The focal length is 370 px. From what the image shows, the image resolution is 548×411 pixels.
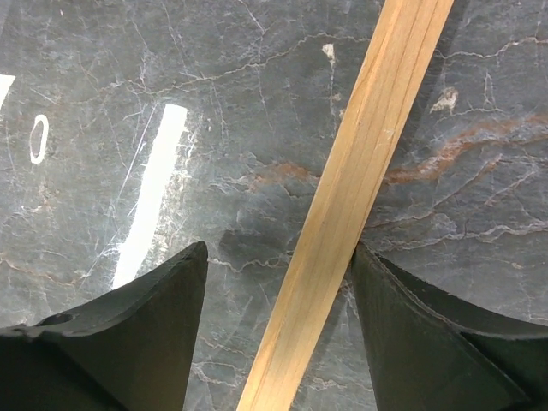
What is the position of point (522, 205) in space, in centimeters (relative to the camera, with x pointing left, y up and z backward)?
(-9.4, 0.0, -13.8)

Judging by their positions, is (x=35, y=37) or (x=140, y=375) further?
(x=35, y=37)

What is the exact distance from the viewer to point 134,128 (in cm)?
16.2

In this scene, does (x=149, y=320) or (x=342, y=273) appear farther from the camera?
(x=342, y=273)

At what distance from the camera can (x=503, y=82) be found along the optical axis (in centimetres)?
13.2

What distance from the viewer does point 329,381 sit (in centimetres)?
16.4

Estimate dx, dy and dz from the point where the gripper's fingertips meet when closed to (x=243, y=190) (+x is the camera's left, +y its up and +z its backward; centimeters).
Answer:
(1.4, 2.4, -0.8)

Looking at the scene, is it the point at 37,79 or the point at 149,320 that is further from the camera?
the point at 37,79

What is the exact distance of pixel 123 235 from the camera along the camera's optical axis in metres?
0.171

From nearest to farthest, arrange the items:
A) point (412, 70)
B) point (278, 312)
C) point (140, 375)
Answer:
point (140, 375)
point (412, 70)
point (278, 312)

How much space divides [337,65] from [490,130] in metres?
0.062

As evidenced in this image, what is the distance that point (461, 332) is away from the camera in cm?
6.0

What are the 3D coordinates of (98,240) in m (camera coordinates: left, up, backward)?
(0.082, -0.016, -0.174)

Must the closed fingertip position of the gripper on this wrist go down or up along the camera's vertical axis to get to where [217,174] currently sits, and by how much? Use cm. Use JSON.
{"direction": "up", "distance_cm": 3.1}

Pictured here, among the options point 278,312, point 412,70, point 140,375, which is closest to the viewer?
point 140,375

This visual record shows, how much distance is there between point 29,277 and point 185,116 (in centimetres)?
11.6

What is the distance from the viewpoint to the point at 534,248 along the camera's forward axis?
0.139 metres

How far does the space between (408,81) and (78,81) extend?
138 mm

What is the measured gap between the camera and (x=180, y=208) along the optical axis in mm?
164

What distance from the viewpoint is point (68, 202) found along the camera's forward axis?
0.174 metres

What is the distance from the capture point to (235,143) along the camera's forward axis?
0.506 ft

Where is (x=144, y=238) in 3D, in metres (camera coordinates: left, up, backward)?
(0.059, -0.015, -0.170)

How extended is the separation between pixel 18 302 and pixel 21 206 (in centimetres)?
5.1

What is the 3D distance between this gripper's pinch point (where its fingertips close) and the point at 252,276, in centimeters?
2.2

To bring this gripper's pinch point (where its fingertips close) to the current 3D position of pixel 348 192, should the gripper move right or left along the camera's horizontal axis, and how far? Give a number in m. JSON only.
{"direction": "right", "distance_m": 0.026}

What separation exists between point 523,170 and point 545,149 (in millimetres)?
10
